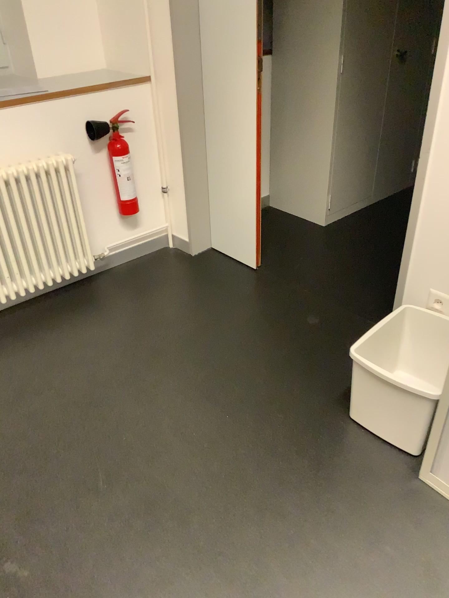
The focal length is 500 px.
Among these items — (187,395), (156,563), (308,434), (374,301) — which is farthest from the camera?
(374,301)

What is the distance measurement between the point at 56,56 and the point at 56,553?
2.41 m

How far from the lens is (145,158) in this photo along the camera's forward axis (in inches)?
108

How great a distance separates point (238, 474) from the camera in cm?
164

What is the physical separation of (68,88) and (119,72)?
481 millimetres

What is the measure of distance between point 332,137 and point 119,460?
7.14ft

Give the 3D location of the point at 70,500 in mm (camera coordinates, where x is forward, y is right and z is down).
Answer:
(1579, -486, 658)

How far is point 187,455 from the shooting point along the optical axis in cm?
171

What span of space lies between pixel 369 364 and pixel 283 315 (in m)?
0.75

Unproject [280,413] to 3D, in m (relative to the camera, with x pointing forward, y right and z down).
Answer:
(1.86, 0.21, 0.45)

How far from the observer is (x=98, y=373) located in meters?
2.09

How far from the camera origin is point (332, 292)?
2551 mm

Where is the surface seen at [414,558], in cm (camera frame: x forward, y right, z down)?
(139, 53, 74)

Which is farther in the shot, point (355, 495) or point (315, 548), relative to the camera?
point (355, 495)

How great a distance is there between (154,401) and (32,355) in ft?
2.12

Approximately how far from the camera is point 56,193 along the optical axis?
7.58 ft

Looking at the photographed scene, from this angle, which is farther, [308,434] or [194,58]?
[194,58]

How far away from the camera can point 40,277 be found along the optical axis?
95.4 inches

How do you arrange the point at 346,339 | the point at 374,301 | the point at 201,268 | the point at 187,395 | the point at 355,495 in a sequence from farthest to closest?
the point at 201,268
the point at 374,301
the point at 346,339
the point at 187,395
the point at 355,495

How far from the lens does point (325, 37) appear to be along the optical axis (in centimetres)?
271

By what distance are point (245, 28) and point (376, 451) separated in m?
1.83

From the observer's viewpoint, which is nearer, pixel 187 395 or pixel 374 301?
pixel 187 395

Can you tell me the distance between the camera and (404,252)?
1813 millimetres
